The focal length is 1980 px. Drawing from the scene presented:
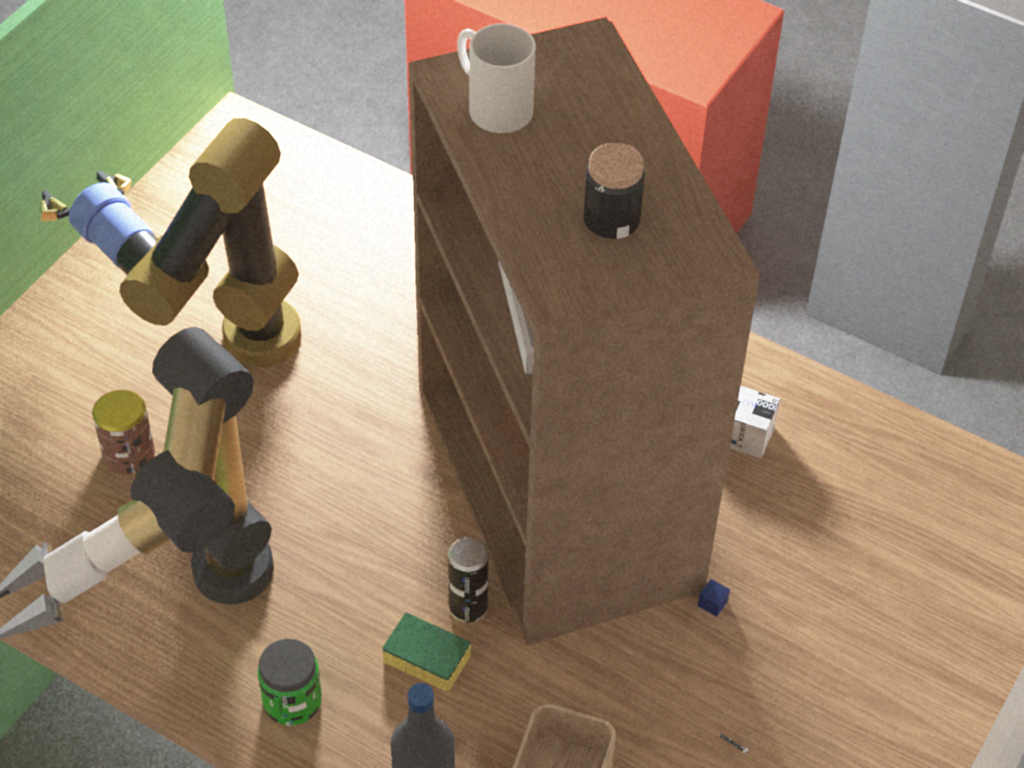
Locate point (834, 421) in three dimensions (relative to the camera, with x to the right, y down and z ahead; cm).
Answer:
(46.9, 5.5, 288.6)

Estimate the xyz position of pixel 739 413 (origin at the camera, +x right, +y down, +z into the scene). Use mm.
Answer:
(322, 42, 2806)

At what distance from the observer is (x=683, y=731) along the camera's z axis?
2567 mm

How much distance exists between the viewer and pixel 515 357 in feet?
7.842

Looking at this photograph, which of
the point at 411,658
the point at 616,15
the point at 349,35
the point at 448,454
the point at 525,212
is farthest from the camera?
the point at 349,35

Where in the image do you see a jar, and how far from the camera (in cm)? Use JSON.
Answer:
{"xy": [614, 191], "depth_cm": 216.7}

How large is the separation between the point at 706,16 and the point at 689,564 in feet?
5.309

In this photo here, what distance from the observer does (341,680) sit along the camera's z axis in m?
2.605

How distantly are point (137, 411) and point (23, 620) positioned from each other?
0.478m

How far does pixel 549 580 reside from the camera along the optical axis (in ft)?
8.313

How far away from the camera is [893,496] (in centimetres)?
280.4

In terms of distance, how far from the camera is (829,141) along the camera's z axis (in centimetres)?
454.9

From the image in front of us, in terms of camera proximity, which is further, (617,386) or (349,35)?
(349,35)

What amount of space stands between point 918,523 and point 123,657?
3.630ft

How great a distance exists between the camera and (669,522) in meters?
2.529

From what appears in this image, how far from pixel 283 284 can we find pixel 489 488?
0.422 meters

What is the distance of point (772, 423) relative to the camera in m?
2.829

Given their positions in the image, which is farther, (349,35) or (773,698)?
(349,35)
